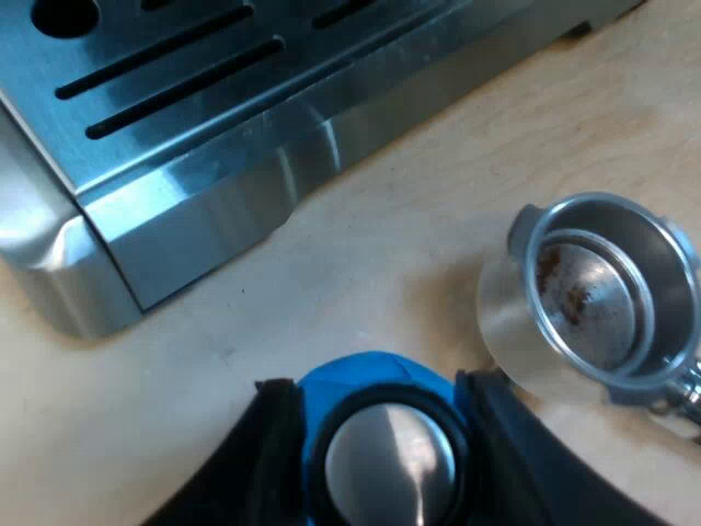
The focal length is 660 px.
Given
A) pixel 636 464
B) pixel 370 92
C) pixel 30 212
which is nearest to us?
pixel 30 212

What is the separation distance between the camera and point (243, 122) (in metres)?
0.20

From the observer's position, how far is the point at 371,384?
10.4 centimetres

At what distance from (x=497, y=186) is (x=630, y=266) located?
76 millimetres

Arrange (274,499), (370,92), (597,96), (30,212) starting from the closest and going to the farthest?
(274,499) < (30,212) < (370,92) < (597,96)

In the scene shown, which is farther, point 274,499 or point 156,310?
point 156,310

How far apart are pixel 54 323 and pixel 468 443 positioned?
0.470 ft

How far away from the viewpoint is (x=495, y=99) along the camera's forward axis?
0.29 m

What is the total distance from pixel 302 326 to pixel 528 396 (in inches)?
3.37

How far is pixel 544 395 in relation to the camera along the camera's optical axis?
196mm

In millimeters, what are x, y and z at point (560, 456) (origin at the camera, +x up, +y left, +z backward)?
(-23, -26, -87)

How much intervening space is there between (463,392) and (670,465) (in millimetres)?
170

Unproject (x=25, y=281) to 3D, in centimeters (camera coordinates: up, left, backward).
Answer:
(0.0, 9.0, -18.0)

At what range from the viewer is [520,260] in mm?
183

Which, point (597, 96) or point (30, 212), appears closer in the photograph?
point (30, 212)

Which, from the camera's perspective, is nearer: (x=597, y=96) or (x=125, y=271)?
(x=125, y=271)

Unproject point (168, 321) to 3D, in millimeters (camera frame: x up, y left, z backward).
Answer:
(-14, 65, -227)

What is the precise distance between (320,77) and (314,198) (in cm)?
5.7

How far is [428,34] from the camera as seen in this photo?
0.740 ft

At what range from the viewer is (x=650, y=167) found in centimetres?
29.3

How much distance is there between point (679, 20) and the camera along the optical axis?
1.094ft

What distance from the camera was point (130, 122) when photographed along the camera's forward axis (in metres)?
0.19

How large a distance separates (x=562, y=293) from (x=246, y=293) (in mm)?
107
